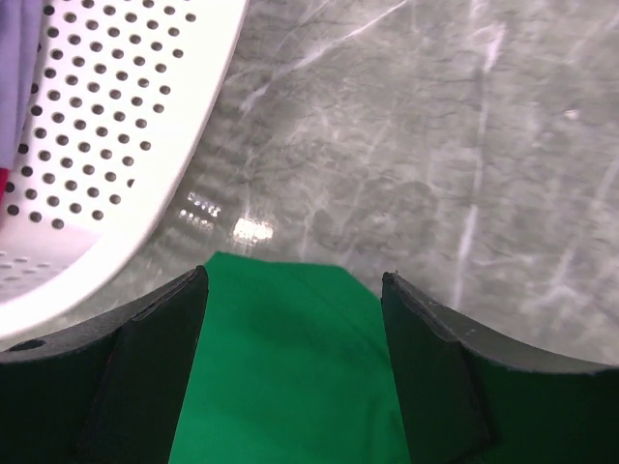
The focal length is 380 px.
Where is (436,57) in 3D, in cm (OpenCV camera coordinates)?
(7.5, -10.3, 21.9)

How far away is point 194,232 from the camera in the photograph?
20.6cm

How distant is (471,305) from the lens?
0.705 feet

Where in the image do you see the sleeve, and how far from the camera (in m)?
(290, 367), 0.207 m

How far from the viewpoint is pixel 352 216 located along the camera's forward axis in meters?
0.21

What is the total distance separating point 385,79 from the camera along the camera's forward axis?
0.22 m

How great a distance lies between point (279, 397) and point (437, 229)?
0.13 metres

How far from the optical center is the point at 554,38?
0.735 feet

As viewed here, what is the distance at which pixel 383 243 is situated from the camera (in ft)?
0.70

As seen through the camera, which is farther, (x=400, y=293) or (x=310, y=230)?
(x=310, y=230)

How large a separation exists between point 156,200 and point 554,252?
0.22 metres

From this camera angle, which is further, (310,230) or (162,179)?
(310,230)

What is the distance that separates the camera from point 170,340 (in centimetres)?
11.3

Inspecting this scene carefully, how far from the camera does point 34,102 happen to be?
19.7 centimetres

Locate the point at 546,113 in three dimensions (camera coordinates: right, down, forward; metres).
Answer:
(0.142, -0.072, 0.222)

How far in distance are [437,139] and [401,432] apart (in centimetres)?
16.7

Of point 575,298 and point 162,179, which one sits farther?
point 575,298

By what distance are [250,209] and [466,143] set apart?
13.0 centimetres
